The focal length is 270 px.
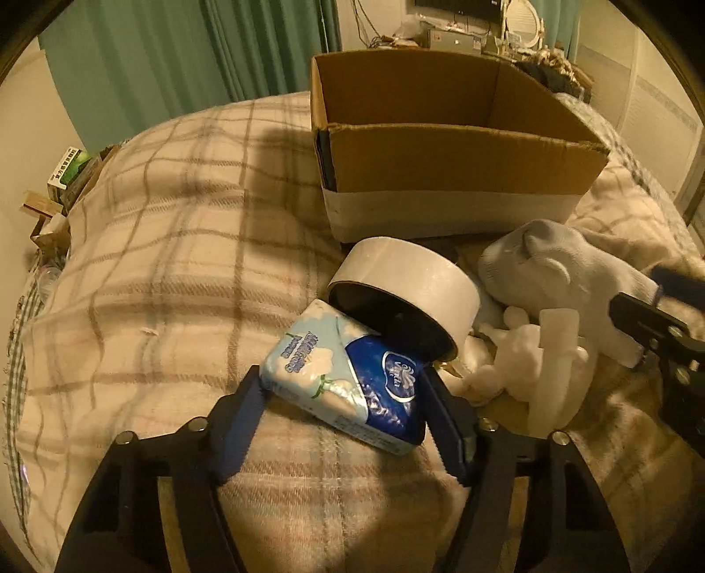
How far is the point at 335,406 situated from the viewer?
98 mm

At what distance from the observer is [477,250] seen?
0.200 metres

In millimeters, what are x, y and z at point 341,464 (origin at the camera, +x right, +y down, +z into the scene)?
(-1, 65, 94)

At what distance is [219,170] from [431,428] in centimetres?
23.5

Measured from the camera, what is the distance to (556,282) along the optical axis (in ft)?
0.375

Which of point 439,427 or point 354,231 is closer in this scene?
point 439,427

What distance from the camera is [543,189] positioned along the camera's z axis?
13.6 centimetres

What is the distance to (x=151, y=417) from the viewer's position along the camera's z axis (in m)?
0.087

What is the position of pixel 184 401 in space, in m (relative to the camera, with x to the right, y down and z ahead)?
(-0.069, 0.043, 0.097)

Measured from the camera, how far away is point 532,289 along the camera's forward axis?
129 millimetres

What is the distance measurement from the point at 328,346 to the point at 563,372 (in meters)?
0.110

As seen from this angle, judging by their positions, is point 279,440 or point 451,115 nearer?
point 279,440

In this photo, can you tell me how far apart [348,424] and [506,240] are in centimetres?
14.8

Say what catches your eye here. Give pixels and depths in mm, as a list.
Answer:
- tissue pack [348,381]: 103 mm
- cardboard box [441,146]: 113 mm

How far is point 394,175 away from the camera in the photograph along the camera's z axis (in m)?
0.131

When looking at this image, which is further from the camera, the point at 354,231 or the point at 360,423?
the point at 354,231

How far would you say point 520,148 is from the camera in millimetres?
109

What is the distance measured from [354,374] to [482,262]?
0.117 metres
